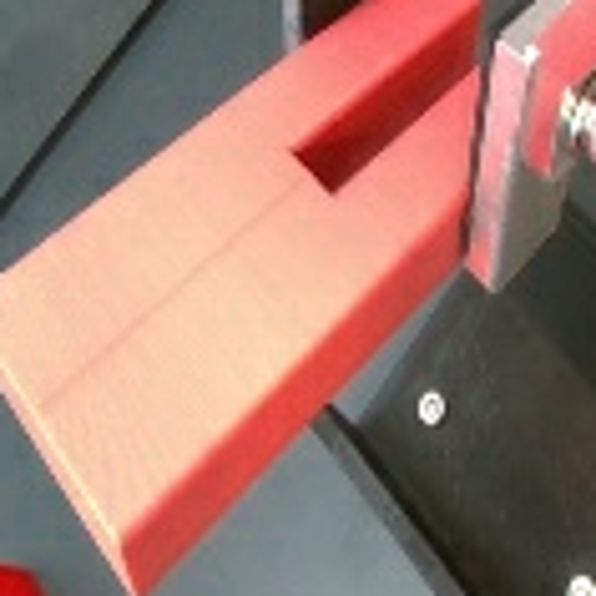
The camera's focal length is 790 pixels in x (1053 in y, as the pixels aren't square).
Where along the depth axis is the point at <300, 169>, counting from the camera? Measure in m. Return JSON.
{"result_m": 0.131}

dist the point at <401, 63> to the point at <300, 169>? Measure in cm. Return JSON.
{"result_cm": 2.9}

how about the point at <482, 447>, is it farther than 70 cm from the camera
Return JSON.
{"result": false}

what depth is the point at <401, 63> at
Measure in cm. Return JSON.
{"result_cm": 14.5}

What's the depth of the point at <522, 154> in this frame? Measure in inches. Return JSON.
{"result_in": 4.4}

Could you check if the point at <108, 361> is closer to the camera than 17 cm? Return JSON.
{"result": true}

